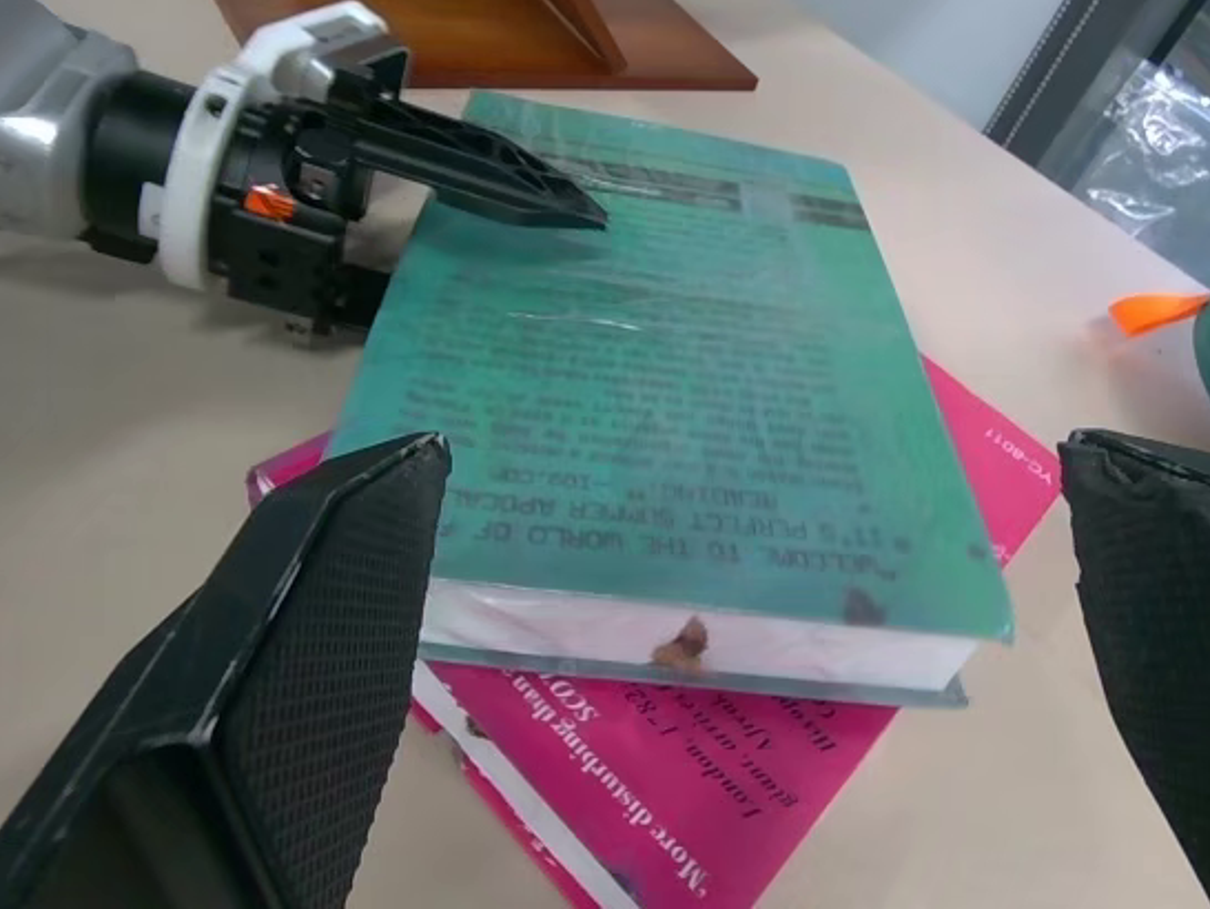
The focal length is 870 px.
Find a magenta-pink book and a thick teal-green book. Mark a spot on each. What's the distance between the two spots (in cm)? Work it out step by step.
Magenta-pink book: at (705, 779), depth ≈ 19.3 cm
Thick teal-green book: at (679, 426), depth ≈ 21.9 cm
Gap in the image plane ≈ 7.7 cm
Depth gap = 21.9 − 19.3 = 2.6 cm
Straight-line distance = √(gap in the image plane² + depth gap²) = √(7.7² + 2.6²) = 8.1 cm
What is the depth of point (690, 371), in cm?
23.5
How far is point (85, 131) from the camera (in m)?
0.219
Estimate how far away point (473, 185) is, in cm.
24.5
